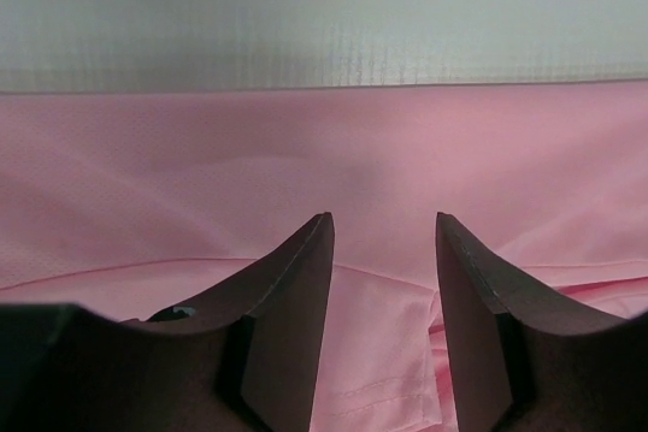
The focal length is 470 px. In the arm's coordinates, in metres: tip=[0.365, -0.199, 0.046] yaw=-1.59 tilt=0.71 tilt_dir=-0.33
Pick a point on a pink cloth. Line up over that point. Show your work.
Pink cloth: pixel (624, 193)
Spot straight below the gripper: (359, 191)
Error right in the image ≈ 0.126 m
Error up in the image ≈ -0.011 m
Image right, in the arm's axes = (cos(yaw), sin(yaw)) = (cos(-1.59), sin(-1.59)) = (-0.019, -1.000)
Image up, in the arm's axes = (-sin(yaw), cos(yaw)) = (1.000, -0.019)
Move = error right * image right + error up * image up = 0.126 * (-0.019, -1.000) + (-0.011) * (1.000, -0.019) = (-0.013, -0.126) m
Goal = tip + move = (0.365, -0.199) + (-0.013, -0.126) = (0.352, -0.325) m
Length of the move = sqrt((-0.013)^2 + (-0.126)^2) = 0.127 m
Already lined up (within 0.02 m)? 0.127 >= 0.02, so no
